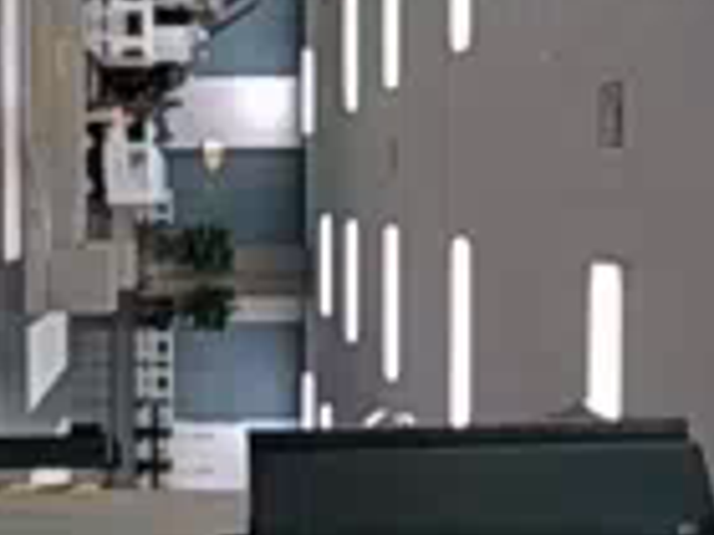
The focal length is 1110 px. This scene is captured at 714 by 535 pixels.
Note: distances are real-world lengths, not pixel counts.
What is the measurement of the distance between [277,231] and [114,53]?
3768mm

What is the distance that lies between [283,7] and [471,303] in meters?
6.854

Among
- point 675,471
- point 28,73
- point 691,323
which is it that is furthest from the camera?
point 28,73

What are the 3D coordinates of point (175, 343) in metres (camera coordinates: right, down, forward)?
(-2.069, 0.862, 12.344)

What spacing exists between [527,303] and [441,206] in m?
1.817

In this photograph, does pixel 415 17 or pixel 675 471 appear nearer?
pixel 675 471

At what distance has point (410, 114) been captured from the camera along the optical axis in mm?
8205

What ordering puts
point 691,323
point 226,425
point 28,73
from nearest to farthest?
point 691,323
point 28,73
point 226,425

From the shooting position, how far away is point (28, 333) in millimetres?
6695

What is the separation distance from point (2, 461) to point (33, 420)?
4793 millimetres

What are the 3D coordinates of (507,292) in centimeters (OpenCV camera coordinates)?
(75.6, 12.9, 602.0)

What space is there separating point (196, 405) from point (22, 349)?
584.7cm

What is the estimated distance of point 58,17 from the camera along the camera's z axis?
7004 millimetres

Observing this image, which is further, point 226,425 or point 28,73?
point 226,425

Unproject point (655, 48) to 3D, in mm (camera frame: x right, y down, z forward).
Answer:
(1030, -782, 4097)

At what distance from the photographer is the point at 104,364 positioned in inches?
433.84

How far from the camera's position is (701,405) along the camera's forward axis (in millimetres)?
3818

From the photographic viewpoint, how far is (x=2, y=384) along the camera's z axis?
5775 mm

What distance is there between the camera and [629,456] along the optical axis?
5.969ft

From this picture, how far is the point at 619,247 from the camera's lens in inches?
176.44

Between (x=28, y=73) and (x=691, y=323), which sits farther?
(x=28, y=73)

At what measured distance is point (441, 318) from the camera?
7268 millimetres

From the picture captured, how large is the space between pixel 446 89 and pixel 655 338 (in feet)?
11.299
